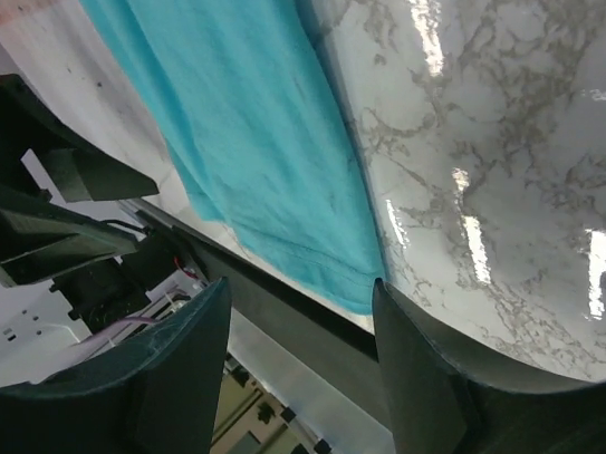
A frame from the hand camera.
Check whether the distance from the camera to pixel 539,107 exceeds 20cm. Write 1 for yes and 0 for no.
0
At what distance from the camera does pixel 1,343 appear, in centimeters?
Looks like 47.8cm.
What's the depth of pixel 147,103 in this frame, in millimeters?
247mm or so.
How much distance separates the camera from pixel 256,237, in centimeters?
Roughly 23.7cm.
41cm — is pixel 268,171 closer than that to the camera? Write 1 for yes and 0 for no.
1
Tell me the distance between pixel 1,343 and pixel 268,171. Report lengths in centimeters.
roughly 45.0cm
